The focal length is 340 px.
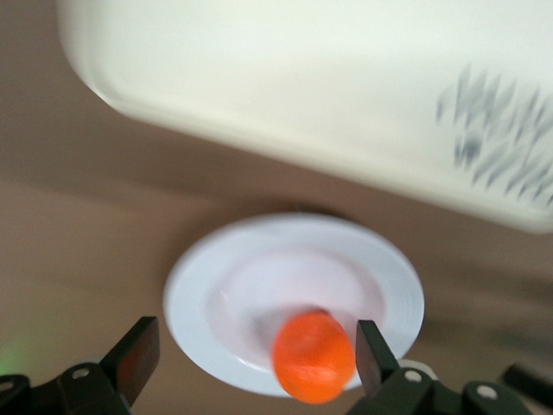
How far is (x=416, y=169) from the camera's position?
0.798ft

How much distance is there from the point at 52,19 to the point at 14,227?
0.176 metres

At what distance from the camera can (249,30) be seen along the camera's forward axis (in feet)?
0.661

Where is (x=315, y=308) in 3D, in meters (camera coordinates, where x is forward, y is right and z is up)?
(0.310, 0.034, -0.090)

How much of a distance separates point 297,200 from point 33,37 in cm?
20.4

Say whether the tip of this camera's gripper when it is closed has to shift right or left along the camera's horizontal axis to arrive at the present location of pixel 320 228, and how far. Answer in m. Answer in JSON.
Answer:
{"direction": "right", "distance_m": 0.041}

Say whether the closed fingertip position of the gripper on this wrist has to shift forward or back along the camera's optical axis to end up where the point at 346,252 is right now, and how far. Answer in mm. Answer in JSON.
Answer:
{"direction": "forward", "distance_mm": 104}

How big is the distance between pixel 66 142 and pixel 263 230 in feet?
0.517

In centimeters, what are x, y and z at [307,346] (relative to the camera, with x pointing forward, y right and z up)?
(27.7, 2.3, -11.2)

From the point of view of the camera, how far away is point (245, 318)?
314 millimetres

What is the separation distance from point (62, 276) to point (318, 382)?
0.249 meters

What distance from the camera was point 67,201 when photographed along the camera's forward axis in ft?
0.880

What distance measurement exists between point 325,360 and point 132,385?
0.182m

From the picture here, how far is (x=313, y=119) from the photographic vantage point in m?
0.228

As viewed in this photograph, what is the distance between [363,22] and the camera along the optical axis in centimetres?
19.8

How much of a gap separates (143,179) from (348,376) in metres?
0.230

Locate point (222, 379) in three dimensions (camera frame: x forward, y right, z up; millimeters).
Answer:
(341, -58, -173)

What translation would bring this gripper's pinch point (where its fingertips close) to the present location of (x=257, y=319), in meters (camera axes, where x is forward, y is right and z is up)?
(0.152, -0.011, -0.040)

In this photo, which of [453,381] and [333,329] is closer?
[333,329]

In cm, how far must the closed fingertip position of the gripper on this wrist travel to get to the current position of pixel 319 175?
13.1

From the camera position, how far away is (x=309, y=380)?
26.7 centimetres

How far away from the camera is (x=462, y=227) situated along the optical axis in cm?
27.1

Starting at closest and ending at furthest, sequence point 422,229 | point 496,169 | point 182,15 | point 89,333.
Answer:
point 182,15
point 496,169
point 422,229
point 89,333

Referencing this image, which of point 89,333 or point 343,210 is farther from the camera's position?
point 89,333

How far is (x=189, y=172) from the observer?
0.253 metres

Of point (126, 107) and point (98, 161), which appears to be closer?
point (126, 107)

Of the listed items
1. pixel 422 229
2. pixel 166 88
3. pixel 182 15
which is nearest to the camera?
pixel 182 15
